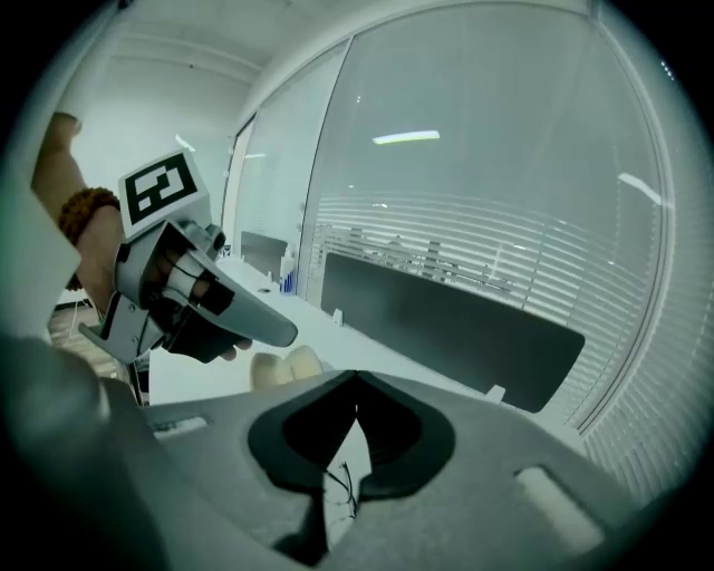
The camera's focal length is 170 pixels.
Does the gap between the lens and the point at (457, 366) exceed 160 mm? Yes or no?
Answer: Yes
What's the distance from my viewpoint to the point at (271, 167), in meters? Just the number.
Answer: 0.925
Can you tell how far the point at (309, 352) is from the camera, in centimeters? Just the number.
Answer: 36.2
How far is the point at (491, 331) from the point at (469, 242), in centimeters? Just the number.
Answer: 22.8
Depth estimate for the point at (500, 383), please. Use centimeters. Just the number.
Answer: 31.0
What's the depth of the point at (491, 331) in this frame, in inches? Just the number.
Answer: 12.8
